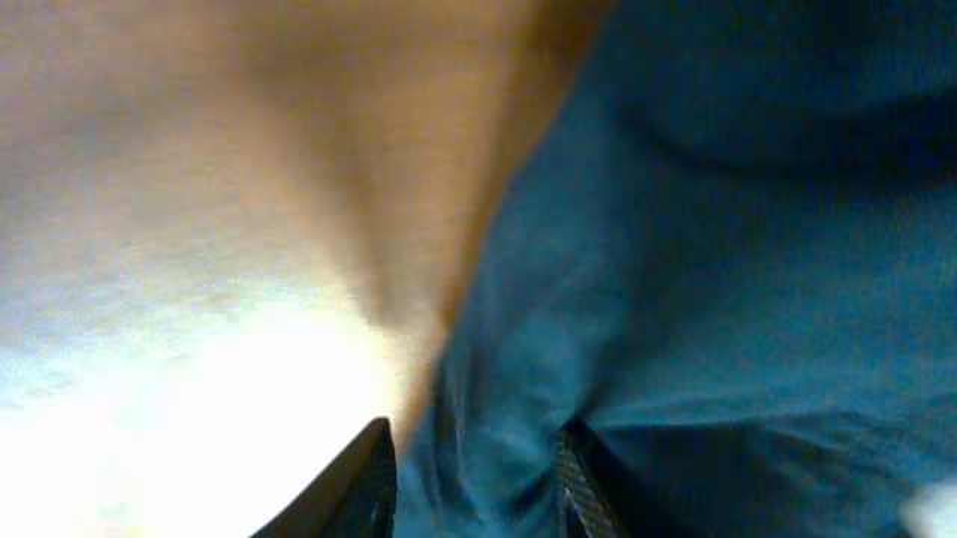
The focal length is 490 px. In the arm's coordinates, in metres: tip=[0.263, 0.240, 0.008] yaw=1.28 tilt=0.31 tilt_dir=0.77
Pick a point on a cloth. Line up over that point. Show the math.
Cloth: pixel (709, 308)
Spot straight below the gripper: (450, 365)
Offset right in the image ~ 0.058 m
Offset up in the image ~ 0.012 m
Image right, in the arm's axes = (cos(yaw), sin(yaw)) = (cos(1.28), sin(1.28)) = (0.287, 0.958)
Image up, in the arm's axes = (-sin(yaw), cos(yaw)) = (-0.958, 0.287)
Move = offset right * image right + offset up * image up = 0.058 * (0.287, 0.958) + 0.012 * (-0.958, 0.287) = (0.005, 0.059) m
New position = tip + move = (0.263, 0.240) + (0.005, 0.059) = (0.268, 0.299) m
Distance to move = sqrt(0.005**2 + 0.059**2) = 0.059 m
Lined up before moving (within 0.02 m)? 0.059 >= 0.02, so no
